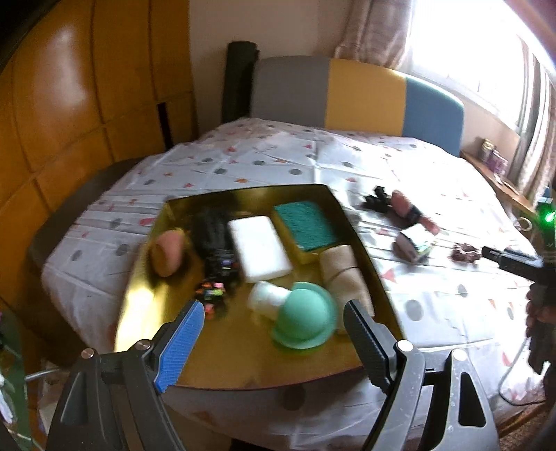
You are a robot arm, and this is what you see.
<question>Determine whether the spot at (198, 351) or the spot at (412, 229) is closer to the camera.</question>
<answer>The spot at (198, 351).</answer>
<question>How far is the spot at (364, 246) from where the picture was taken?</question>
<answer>About 23.6 centimetres.</answer>
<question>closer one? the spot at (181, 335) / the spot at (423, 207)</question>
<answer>The spot at (181, 335).</answer>
